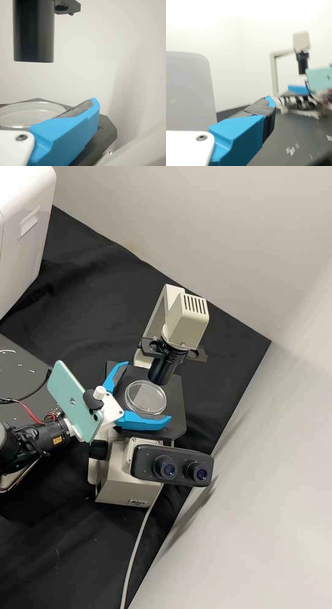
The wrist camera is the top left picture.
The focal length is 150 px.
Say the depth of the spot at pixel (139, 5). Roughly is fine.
437 mm
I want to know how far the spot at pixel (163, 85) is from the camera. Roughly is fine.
427 mm
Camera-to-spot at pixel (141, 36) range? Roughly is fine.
441 mm
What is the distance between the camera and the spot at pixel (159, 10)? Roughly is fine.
413 mm
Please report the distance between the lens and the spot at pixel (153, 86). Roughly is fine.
441 mm
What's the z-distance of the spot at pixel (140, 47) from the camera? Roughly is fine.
445 mm
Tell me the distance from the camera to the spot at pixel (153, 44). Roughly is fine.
428 mm
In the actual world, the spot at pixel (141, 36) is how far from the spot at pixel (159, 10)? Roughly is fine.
73 mm
